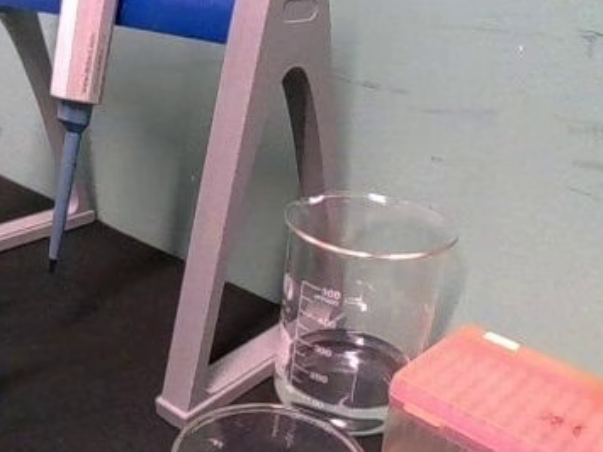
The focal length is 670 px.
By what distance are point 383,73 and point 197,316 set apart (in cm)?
18.6

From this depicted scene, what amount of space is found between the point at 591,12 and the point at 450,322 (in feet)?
0.620

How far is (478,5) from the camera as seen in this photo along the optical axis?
14.94 inches

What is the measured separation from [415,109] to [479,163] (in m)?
0.051

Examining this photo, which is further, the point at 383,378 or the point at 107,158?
the point at 107,158

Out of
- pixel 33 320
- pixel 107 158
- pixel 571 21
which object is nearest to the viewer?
pixel 571 21

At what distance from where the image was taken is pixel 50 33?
0.553 metres

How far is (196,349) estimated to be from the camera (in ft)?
1.178

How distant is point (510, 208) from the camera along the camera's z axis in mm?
395

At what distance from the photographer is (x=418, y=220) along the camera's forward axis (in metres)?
0.402

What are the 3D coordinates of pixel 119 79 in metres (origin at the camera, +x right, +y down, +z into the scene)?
(-0.156, -0.125, 0.573)

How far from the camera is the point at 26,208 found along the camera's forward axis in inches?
25.74

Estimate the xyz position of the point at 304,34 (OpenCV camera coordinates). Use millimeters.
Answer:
(1, -97, 356)

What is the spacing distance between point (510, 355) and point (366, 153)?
15.3 cm

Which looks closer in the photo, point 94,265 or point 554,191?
point 554,191

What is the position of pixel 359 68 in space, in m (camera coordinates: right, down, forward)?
(0.034, -0.096, 0.431)

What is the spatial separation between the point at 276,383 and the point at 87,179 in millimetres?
329

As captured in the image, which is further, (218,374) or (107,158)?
(107,158)

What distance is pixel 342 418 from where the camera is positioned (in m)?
0.377

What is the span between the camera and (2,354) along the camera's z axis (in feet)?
1.358

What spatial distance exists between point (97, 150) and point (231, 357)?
0.289 m

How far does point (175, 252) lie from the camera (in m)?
0.584

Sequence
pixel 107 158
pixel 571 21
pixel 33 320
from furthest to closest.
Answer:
pixel 107 158
pixel 33 320
pixel 571 21
